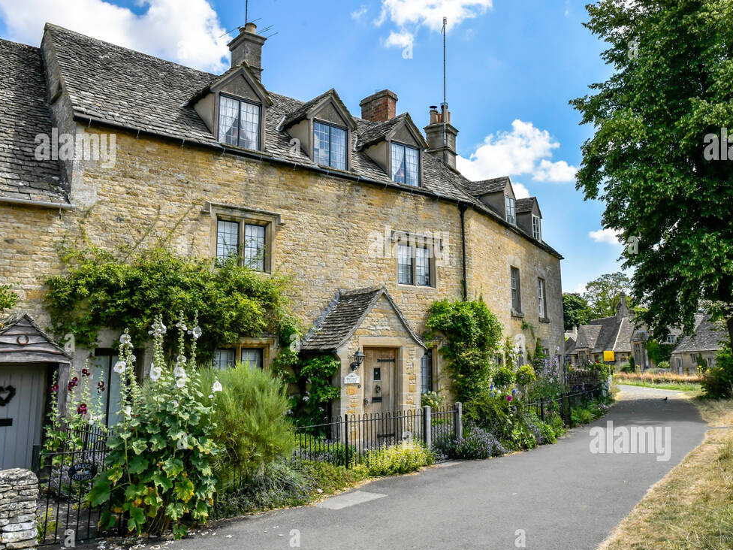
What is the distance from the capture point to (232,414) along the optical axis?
8731mm

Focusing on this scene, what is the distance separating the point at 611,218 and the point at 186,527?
809 inches

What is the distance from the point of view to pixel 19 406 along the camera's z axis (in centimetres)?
1153

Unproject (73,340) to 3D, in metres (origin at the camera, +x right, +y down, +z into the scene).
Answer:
(-6.22, 1.41, 11.81)

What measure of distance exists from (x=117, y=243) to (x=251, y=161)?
4163mm

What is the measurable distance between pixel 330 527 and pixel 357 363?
19.7ft

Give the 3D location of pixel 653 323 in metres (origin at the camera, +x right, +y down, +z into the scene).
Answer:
(12.44, 2.10, 21.97)

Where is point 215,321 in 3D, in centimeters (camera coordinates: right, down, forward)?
(-361, 114, 1306)

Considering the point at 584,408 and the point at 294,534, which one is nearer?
the point at 294,534

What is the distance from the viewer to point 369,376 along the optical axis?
14436mm

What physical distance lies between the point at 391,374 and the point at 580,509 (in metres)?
7.29

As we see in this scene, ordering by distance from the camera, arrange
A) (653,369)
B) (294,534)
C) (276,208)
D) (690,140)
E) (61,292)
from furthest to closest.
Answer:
(653,369) → (690,140) → (276,208) → (61,292) → (294,534)

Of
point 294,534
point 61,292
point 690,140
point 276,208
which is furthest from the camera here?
point 690,140

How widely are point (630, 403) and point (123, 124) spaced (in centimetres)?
2216

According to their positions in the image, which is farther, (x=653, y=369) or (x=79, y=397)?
(x=653, y=369)

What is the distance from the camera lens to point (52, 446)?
10835 mm

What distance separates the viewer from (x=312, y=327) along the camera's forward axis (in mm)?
15093

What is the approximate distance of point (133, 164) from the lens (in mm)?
13276

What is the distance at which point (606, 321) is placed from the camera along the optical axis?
62880 mm

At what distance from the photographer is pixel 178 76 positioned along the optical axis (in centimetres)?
1713

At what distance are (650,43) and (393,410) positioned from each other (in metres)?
17.5

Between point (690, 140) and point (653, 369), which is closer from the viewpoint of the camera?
point (690, 140)

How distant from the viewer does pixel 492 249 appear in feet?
67.6
